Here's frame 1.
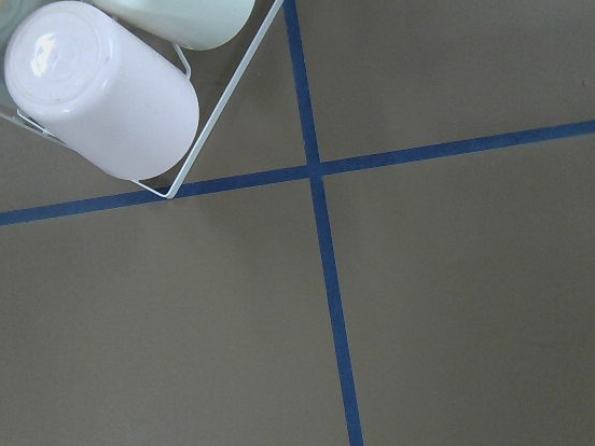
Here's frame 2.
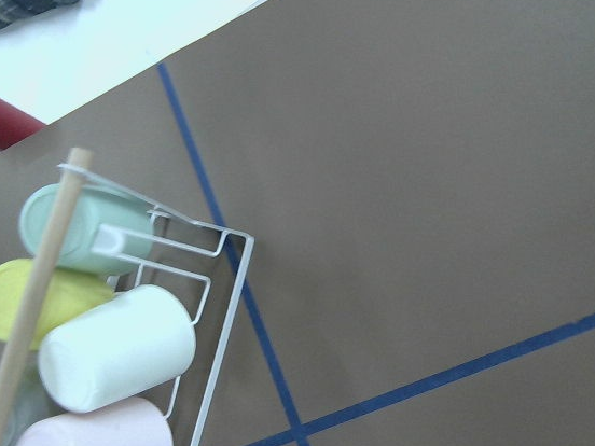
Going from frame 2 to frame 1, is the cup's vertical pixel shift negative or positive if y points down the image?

Negative.

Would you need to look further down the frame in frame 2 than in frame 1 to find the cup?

Yes.

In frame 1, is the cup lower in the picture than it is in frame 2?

No.

